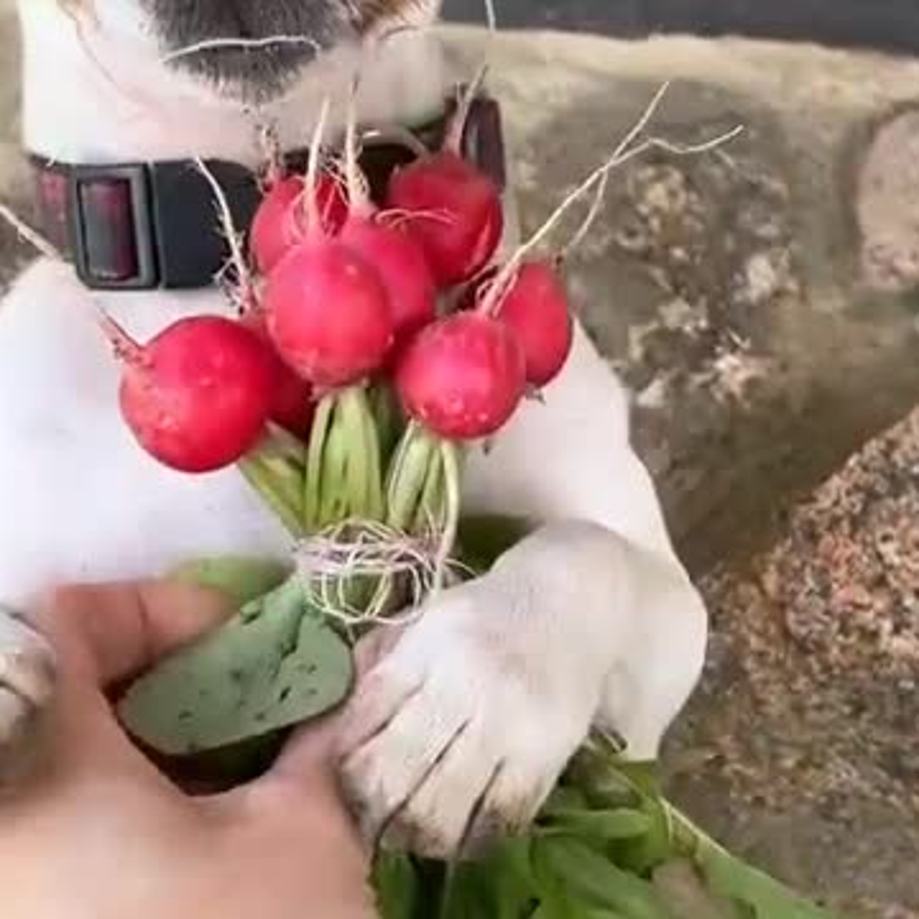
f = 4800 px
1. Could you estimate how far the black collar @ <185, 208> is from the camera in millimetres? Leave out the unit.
1212
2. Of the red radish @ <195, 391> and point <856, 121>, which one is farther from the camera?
point <856, 121>
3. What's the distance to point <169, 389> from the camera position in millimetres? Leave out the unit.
1110
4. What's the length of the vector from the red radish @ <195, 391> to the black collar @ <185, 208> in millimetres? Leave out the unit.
116
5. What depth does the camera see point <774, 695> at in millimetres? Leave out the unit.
1532
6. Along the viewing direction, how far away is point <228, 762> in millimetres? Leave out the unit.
1145
